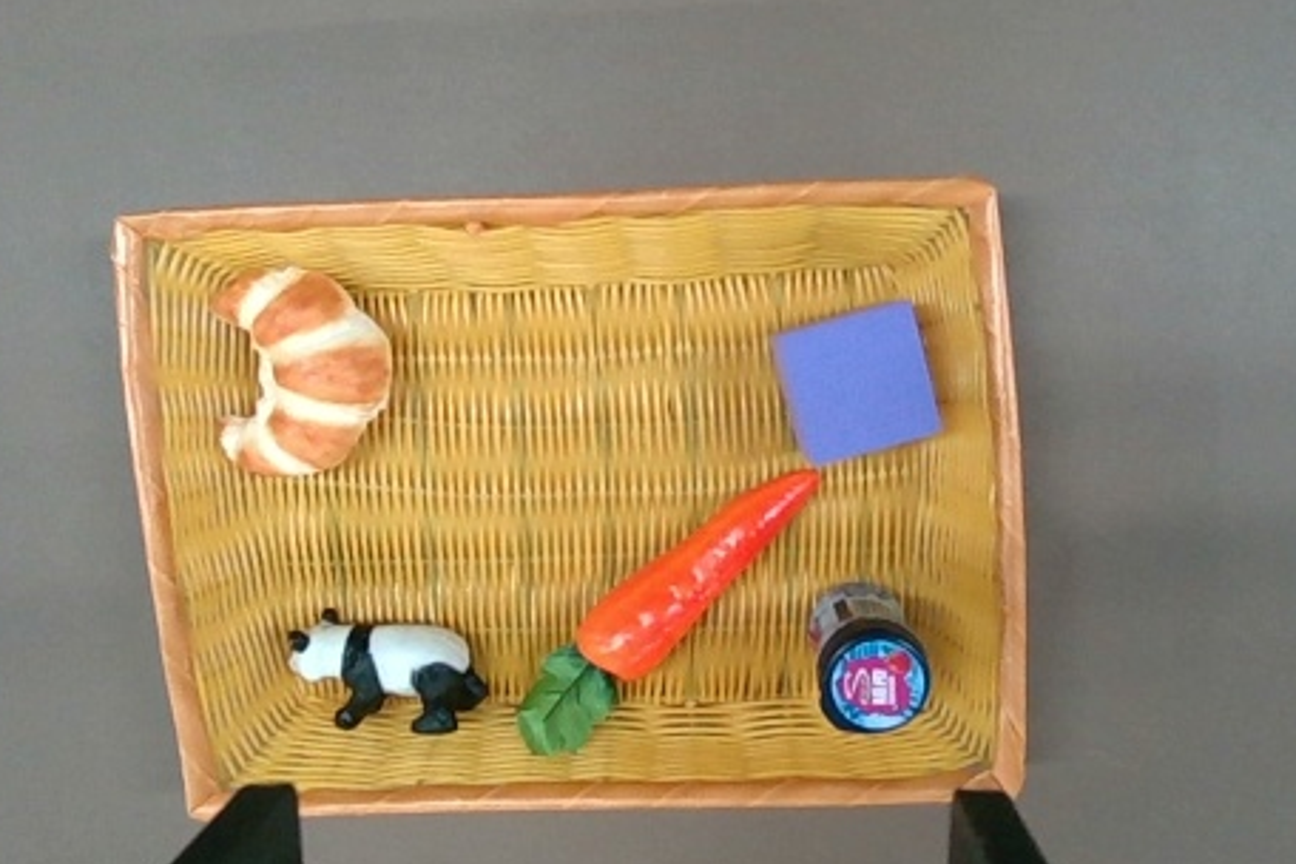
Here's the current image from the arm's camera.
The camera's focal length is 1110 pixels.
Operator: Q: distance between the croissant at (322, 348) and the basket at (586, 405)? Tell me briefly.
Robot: Estimated: 5.1 in.
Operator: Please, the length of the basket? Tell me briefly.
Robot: close to 15.6 in
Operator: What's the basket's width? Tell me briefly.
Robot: Close to 11.0 in.
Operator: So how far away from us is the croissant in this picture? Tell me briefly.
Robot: The croissant sits about 19.9 in away.
